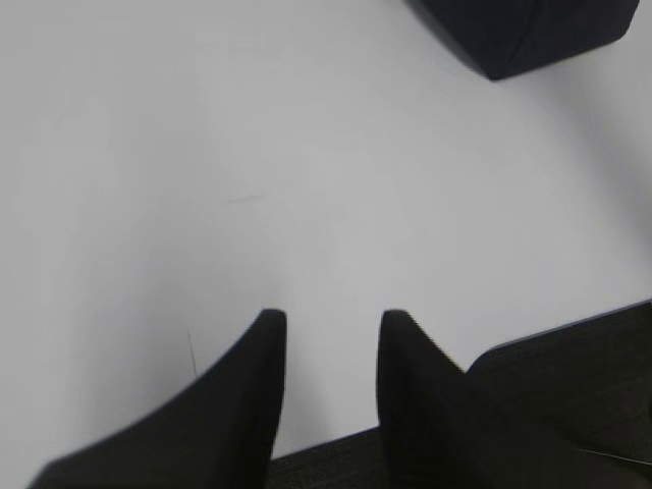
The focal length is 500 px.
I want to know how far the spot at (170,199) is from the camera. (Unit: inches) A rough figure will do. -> That's 15in.
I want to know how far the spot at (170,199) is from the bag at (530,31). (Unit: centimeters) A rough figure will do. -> Looks like 31cm.
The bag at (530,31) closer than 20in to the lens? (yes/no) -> yes
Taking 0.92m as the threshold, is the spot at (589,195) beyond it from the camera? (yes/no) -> no
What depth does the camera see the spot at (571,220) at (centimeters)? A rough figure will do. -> I'd say 38cm.
